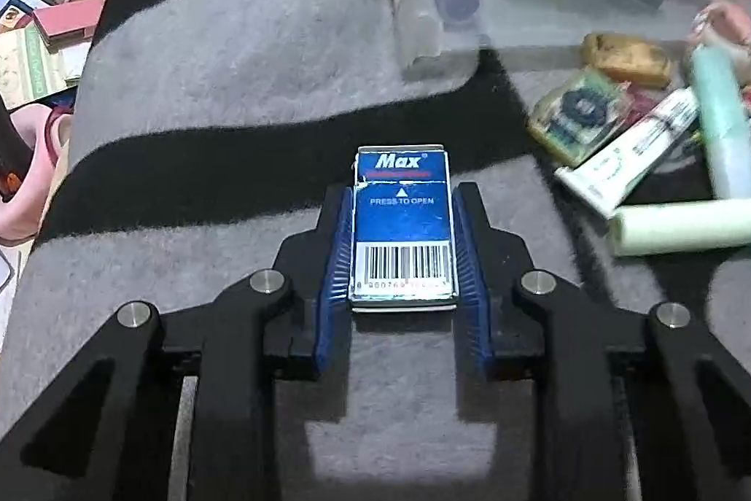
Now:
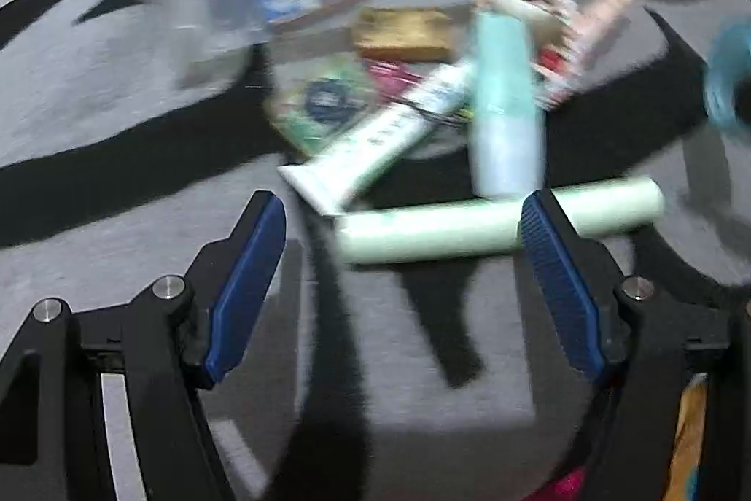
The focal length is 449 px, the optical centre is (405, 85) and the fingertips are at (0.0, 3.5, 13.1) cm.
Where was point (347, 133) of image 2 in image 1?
[610, 141]
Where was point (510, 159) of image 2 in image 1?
[737, 175]
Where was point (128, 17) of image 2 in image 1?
out of view
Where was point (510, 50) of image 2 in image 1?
[725, 84]
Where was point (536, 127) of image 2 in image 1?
out of view
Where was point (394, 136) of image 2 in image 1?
[651, 147]
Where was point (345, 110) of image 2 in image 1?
[604, 120]
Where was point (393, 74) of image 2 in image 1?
[631, 93]
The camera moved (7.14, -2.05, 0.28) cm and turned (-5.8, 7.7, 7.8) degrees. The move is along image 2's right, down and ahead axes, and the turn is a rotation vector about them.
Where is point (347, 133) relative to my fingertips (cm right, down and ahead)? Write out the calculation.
Match in image 1: (610, 141)
Lens distortion: too large to triangulate
Depth by eye ≈ 15.2 cm
Right of the camera = (x - centre x) · depth / focal length = (347 - 405) · 15.2 / 449 = -2.0 cm
Down from the camera = (y - centre y) · depth / focal length = (133 - 85) · 15.2 / 449 = 1.6 cm
From the fingertips = (right, down, depth) - fingertips = (-2.0, 1.6, 15.2) - (0.0, 3.5, 13.1) = (-2.0, -1.9, 2.1) cm
Would closing now pinch that exact spot? no
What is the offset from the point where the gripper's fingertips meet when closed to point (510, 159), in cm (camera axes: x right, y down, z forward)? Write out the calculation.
Match in image 1: (737, 175)
Lens distortion: too large to triangulate
Depth by eye ≈ 14.2 cm
Right of the camera = (x - centre x) · depth / focal length = (510 - 405) · 14.2 / 449 = 3.3 cm
Down from the camera = (y - centre y) · depth / focal length = (159 - 85) · 14.2 / 449 = 2.3 cm
From the fingertips = (right, down, depth) - fingertips = (3.3, 2.3, 14.2) - (0.0, 3.5, 13.1) = (3.3, -1.2, 1.1) cm
Would closing now pinch that exact spot? maybe
